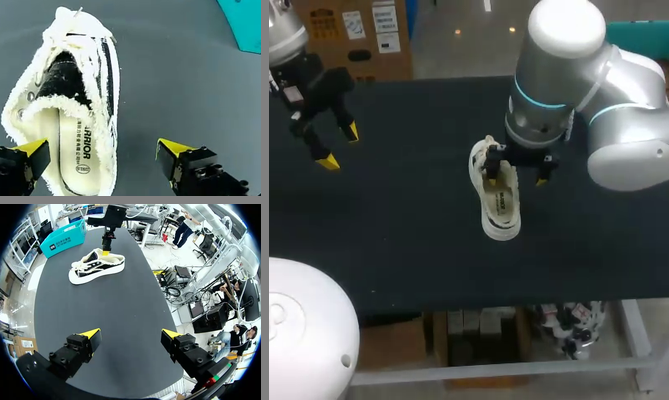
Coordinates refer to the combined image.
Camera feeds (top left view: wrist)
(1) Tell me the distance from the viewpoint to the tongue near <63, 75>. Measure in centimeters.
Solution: 11.2 cm
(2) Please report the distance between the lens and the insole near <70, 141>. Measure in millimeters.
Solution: 163 mm
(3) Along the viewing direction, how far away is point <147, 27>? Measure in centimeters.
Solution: 23.3 cm
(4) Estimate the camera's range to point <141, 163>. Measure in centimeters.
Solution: 19.2 cm
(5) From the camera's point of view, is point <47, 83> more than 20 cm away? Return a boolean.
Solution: False
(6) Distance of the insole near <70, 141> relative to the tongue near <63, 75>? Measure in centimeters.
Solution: 8.9 cm
